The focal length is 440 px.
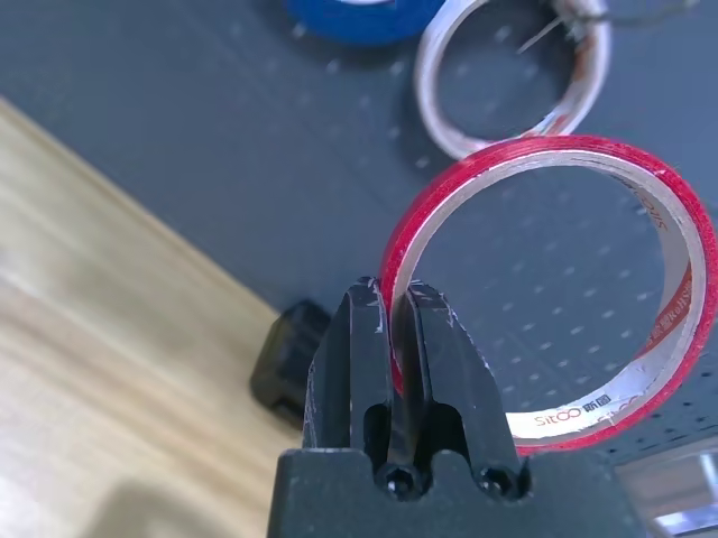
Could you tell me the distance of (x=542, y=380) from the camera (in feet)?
1.155

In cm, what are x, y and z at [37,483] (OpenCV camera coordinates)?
(-12.7, 8.8, 17.8)

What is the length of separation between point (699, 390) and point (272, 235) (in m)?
0.348

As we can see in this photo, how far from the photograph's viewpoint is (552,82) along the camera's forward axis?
23.1cm

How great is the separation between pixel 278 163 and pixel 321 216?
0.044m

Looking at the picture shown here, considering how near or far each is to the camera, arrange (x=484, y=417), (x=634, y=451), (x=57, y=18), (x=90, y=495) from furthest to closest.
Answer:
(x=634, y=451) → (x=57, y=18) → (x=90, y=495) → (x=484, y=417)

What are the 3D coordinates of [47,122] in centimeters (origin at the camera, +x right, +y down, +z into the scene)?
(-19.2, -9.0, 27.9)

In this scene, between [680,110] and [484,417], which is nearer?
[484,417]

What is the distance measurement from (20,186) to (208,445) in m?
0.179

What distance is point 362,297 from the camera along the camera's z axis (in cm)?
11.2

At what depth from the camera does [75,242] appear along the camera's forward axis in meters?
0.252

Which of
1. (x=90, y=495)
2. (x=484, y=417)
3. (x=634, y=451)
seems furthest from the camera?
(x=634, y=451)

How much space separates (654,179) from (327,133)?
0.617 ft

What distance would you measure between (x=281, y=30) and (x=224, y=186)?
0.102 metres

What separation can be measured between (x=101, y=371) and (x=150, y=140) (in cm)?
14.4

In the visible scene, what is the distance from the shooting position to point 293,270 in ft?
1.048

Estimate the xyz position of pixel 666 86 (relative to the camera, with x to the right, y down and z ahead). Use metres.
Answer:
(0.164, -0.093, 0.231)

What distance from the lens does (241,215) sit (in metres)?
0.301

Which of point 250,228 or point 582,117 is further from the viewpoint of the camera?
point 250,228

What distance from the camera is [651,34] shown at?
219 millimetres

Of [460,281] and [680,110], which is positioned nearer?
[680,110]

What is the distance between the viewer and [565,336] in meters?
0.326

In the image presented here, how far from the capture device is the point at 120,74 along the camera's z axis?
0.853 ft
